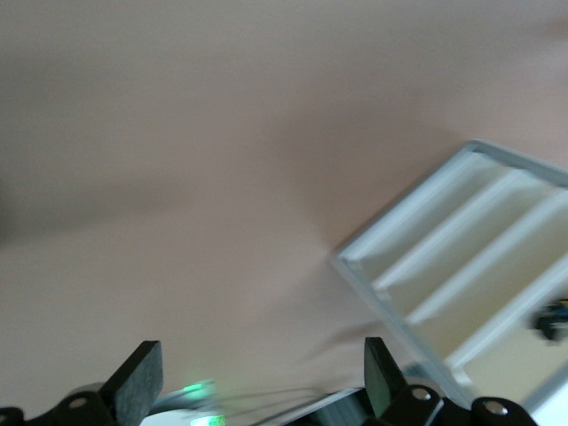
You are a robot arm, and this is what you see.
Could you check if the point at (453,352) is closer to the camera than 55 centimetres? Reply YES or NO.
YES
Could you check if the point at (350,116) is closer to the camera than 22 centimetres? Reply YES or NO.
NO
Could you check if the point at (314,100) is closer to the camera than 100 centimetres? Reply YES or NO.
YES
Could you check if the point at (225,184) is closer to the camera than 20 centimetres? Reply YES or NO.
NO
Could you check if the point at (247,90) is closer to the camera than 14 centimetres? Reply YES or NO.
NO
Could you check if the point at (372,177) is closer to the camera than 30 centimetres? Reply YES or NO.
NO
